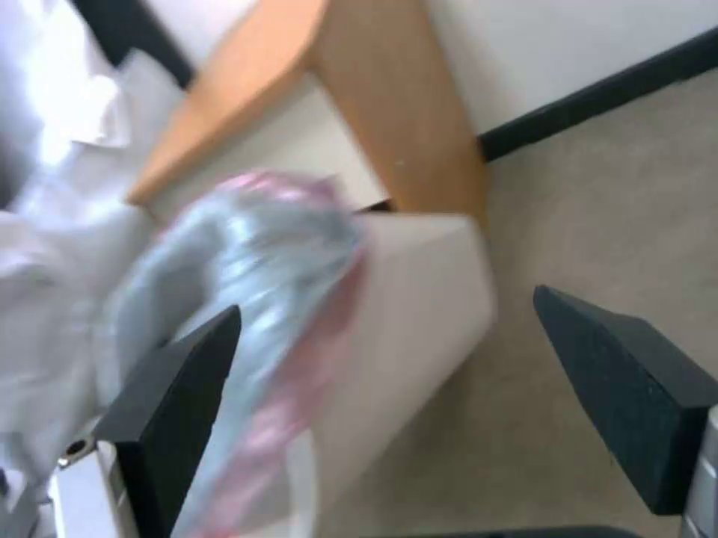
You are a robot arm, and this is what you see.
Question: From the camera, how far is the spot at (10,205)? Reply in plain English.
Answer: The spot at (10,205) lies at roughly 23.9 inches from the camera.

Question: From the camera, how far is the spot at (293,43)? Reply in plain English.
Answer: The spot at (293,43) lies at roughly 14.2 inches from the camera.

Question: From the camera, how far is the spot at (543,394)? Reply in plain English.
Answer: The spot at (543,394) lies at roughly 19.8 inches from the camera.

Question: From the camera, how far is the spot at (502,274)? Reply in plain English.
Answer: The spot at (502,274) lies at roughly 24.5 inches from the camera.

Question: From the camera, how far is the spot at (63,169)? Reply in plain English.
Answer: The spot at (63,169) lies at roughly 22.1 inches from the camera.

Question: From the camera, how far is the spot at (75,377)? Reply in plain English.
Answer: The spot at (75,377) lies at roughly 18.7 inches from the camera.

